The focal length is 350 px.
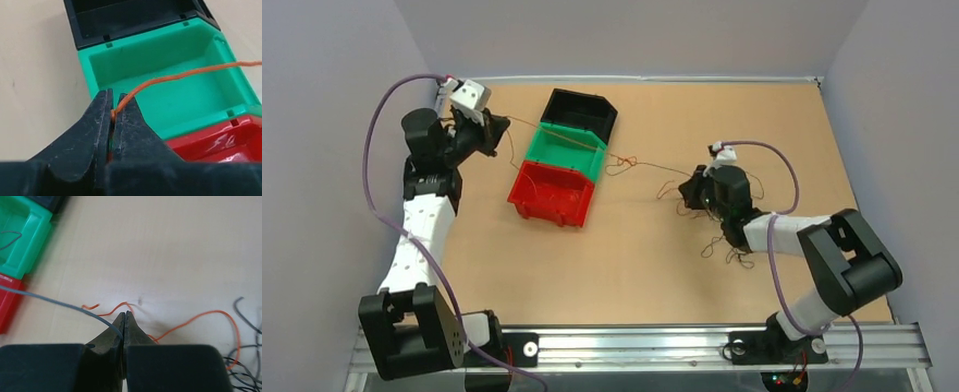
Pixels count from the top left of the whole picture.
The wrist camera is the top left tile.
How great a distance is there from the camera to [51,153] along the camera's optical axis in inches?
3.31

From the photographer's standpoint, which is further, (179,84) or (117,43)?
(179,84)

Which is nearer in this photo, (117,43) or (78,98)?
(117,43)

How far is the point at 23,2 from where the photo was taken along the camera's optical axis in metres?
0.50

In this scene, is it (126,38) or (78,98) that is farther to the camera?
(78,98)

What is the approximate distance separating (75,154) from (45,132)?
0.34 meters

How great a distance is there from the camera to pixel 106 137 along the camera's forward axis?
0.317 ft

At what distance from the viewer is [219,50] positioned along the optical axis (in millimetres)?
405

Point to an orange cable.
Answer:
(198, 71)

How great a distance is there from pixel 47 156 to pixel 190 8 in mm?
394

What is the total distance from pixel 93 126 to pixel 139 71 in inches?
13.00

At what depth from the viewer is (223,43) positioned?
0.42 meters

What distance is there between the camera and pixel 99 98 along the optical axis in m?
0.13

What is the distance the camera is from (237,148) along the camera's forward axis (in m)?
0.40

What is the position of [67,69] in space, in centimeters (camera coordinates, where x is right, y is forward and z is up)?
(-8.1, 44.8, 3.7)

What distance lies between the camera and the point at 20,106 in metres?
0.43

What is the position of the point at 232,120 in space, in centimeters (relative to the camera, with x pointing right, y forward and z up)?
(9.7, 33.5, -2.1)

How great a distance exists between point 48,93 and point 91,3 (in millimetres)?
139
